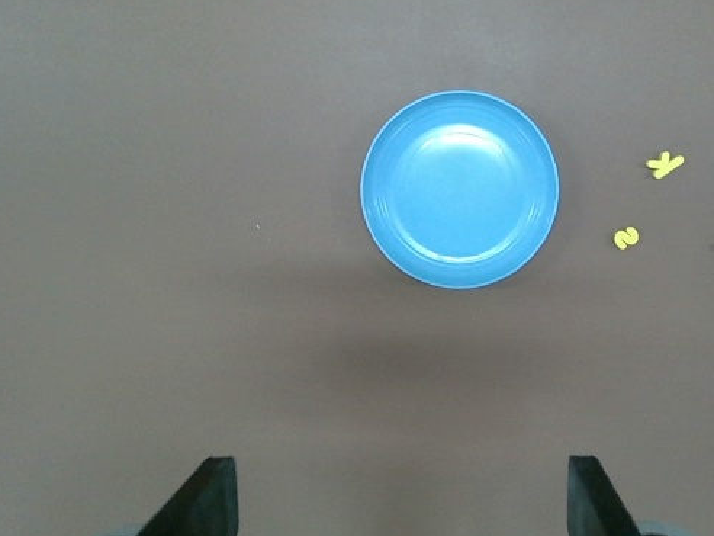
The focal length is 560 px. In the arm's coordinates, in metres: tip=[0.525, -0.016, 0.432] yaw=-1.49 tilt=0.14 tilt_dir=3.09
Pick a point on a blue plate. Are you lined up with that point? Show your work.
Blue plate: at (462, 189)
Going straight down, the gripper lands at: (437, 224)
Error right in the image ≈ 0.026 m
Error up in the image ≈ 0.035 m
Image right, in the arm's axes = (cos(yaw), sin(yaw)) = (cos(-1.49), sin(-1.49)) = (0.081, -0.997)
Image up, in the arm's axes = (-sin(yaw), cos(yaw)) = (0.997, 0.081)
Move = error right × image right + error up × image up = 0.026 × (0.081, -0.997) + 0.035 × (0.997, 0.081) = (0.037, -0.023) m
Goal = tip + move = (0.525, -0.016) + (0.037, -0.023) = (0.562, -0.039) m
Length of the move = √(0.037² + (-0.023)²) = 0.044 m
Lined up (within 0.02 m)? 0.044 ≥ 0.02, so no
